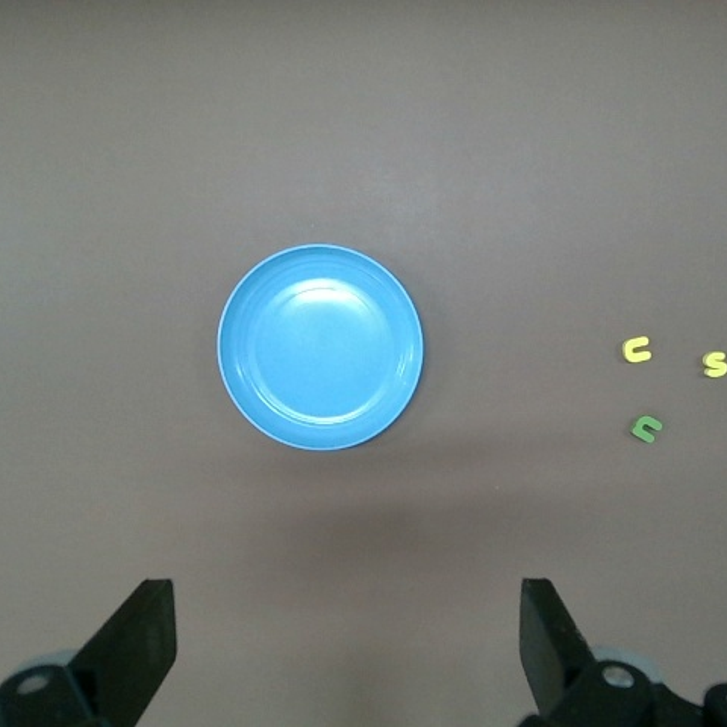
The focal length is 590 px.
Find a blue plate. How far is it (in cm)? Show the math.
Location: (318, 340)
Edge pixels: (320, 244), (320, 449)
Apparent span = 449 - 244 = 205 px
Real span ≈ 19.7 cm
Depth = focal length · real span / apparent span = 590 · 19.7 / 205 = 56.7 cm
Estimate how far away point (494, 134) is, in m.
0.56
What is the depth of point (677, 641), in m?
0.60
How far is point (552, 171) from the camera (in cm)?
55.9
